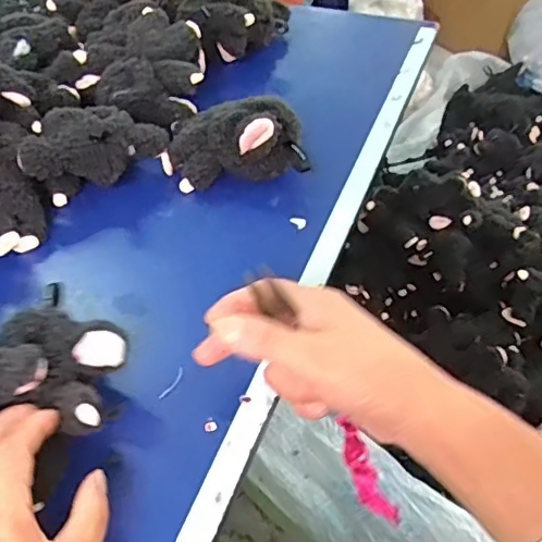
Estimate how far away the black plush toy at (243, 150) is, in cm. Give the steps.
Edges: (158, 156), (301, 131)
Real span ~ 13.3 cm
Span in the image = sqrt((301 - 158)**2 + (156 - 131)**2) = 145 px
Focal length ~ 610 px
Depth = focal length * real span / span in the image = 610 * 13.3 / 145 = 56.0 cm
